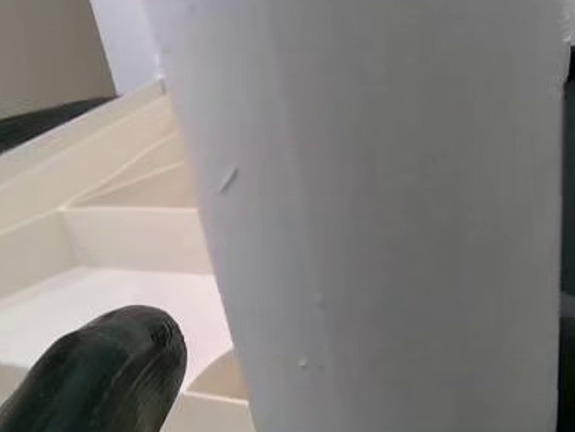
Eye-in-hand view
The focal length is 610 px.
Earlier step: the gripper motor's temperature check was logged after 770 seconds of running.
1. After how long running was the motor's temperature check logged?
770 seconds
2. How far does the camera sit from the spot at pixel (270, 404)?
~6.7 cm
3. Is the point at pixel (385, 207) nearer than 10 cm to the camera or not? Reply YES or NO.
YES
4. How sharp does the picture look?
Rather soft and slightly blurry
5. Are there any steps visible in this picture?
Yes, on the left
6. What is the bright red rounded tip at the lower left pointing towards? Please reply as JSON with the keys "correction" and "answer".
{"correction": "The rounded tip at the lower left is dark, nearly black, not bright red.", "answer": "It points up and to the right, towards the big pale surface."}
